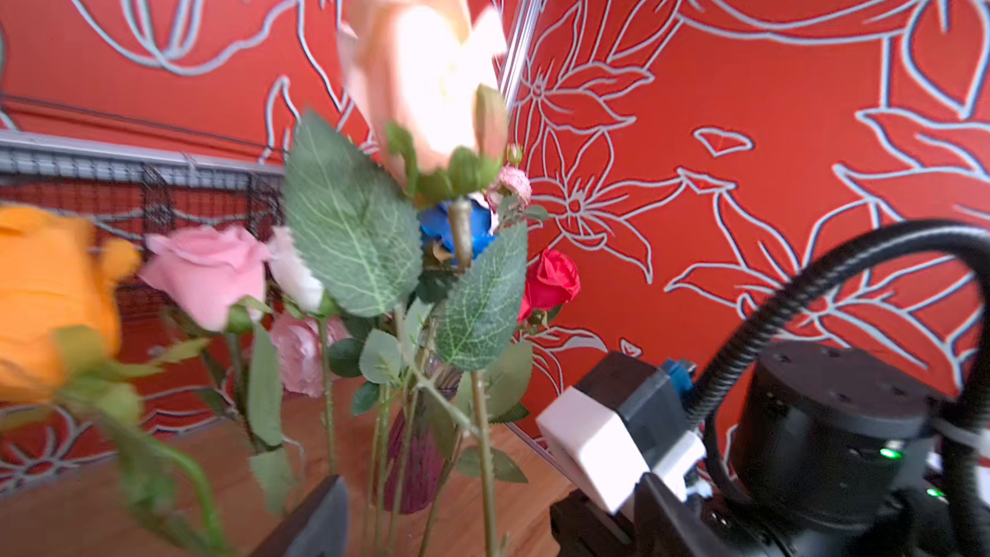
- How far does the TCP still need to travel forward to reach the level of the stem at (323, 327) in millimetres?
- approximately 154mm
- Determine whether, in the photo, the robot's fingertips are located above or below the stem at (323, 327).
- below
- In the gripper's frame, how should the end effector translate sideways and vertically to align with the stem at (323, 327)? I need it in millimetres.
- 109mm to the left; 56mm down
